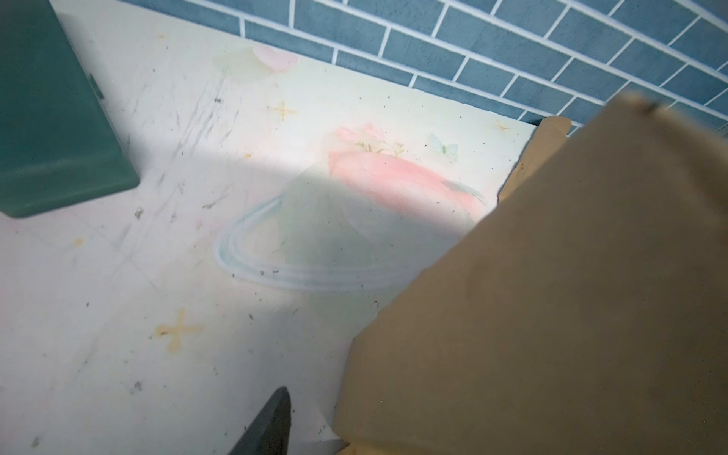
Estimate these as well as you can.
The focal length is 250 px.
**What side-to-side motion aligns the claw with the green flat case at pixel <51, 110>?
(A) left: 7.5 inches (B) right: 7.5 inches**
A

**How far does the hand need to go straight ahead to be even with the green flat case at pixel <51, 110>?
(A) 7.0 inches (B) 3.5 inches (C) 4.9 inches (D) 9.8 inches**
C

**How far is the green flat case at pixel <51, 110> displaced vertically from the end effector's aim, in the end effector frame?
(A) up: 3.5 inches (B) down: 3.5 inches**
A

